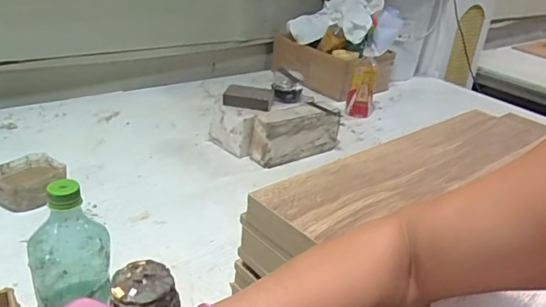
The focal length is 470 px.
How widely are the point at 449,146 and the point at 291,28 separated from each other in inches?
31.58

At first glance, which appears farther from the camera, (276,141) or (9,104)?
(9,104)

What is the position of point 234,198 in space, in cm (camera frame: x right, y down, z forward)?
(-7.0, 8.2, 85.5)

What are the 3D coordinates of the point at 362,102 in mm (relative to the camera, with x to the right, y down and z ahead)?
(240, -135, 1261)

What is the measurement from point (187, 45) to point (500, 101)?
115.4 cm

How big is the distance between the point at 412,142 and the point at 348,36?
2.247ft

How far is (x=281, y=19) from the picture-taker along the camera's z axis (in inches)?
63.50

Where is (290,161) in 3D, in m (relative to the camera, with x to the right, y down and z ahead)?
(0.037, 0.017, 1.007)

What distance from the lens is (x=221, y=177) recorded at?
921mm

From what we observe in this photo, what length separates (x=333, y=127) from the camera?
1.05m

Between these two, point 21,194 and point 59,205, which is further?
point 21,194

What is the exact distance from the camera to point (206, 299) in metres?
0.63

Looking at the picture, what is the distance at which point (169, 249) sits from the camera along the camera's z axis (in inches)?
27.61

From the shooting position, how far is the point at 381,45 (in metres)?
1.38

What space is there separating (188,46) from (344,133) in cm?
54.7

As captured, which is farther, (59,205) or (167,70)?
(167,70)

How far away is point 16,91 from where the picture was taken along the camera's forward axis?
113.6 centimetres

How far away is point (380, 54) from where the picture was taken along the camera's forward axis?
4.664 feet

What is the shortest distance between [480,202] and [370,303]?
108mm

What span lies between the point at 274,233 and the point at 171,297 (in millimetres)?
133

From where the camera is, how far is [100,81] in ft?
4.16

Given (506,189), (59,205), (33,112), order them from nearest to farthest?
(506,189), (59,205), (33,112)

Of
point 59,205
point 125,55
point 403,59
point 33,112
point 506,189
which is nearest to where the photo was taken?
point 506,189
